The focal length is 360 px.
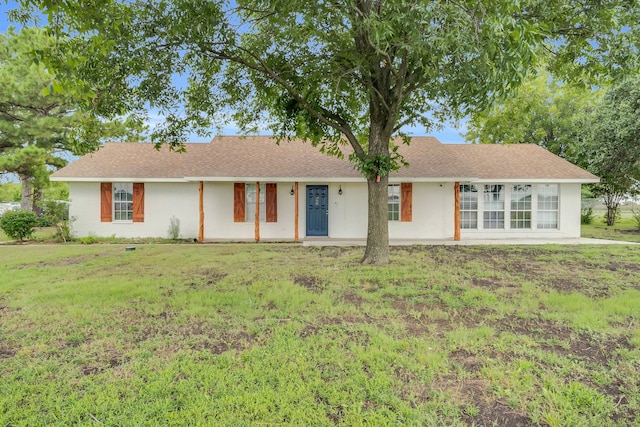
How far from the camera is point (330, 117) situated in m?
9.18

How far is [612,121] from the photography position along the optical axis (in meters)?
15.9

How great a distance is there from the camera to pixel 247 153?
1521 cm

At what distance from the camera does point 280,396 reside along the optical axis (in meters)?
3.00

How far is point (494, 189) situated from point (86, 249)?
48.5ft

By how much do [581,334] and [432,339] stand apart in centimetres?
187

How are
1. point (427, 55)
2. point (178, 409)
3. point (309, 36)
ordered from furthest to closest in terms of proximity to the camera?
point (309, 36), point (427, 55), point (178, 409)

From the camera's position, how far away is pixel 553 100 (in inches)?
971

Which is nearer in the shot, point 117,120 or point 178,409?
point 178,409

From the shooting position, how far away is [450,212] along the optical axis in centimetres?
1419

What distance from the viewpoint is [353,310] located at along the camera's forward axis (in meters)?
5.26

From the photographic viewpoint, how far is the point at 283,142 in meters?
16.3

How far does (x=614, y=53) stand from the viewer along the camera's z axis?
734 cm

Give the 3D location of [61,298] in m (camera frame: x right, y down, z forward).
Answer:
(-4.15, 1.37, 5.78)

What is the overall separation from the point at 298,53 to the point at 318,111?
62.8 inches

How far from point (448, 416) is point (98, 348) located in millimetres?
3635

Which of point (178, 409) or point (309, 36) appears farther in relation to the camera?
point (309, 36)

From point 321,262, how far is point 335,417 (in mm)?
6300

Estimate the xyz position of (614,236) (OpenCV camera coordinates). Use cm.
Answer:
(1262, 99, 1541)

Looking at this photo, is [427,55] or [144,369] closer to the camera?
[144,369]

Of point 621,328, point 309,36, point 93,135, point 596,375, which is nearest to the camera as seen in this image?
point 596,375

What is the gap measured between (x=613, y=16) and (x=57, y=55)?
30.2ft

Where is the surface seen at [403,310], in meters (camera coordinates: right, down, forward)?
(1.23, 1.43, 5.30)
